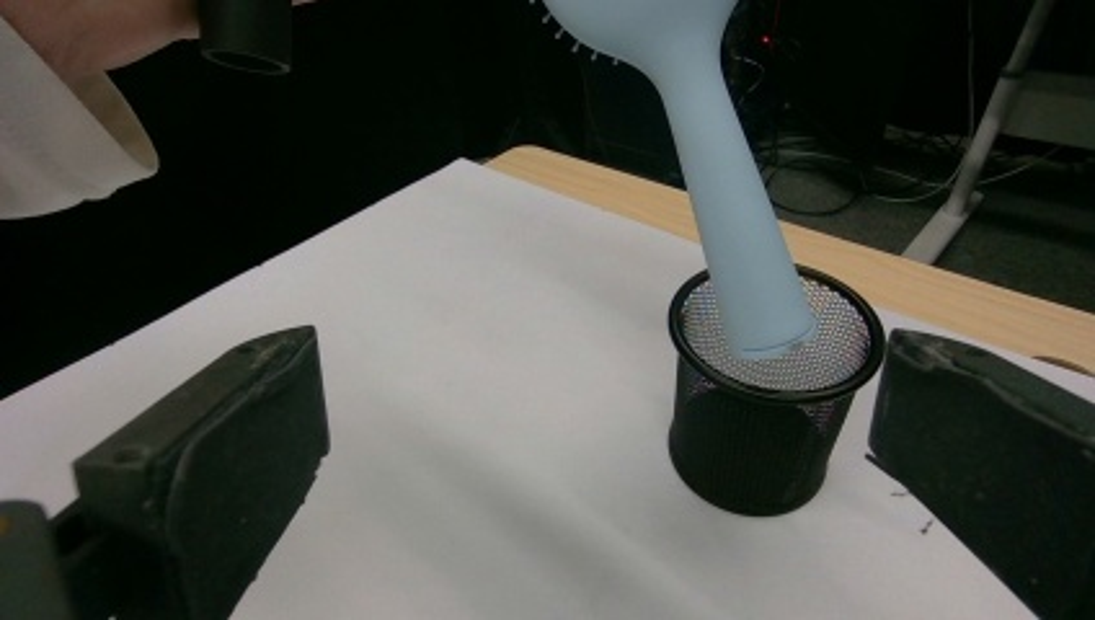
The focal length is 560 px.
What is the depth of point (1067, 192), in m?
1.523
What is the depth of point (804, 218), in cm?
155.7
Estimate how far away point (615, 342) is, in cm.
38.7
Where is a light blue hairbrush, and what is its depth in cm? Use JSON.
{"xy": [659, 32], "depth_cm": 16.6}
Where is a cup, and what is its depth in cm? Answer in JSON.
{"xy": [757, 406], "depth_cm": 22.8}
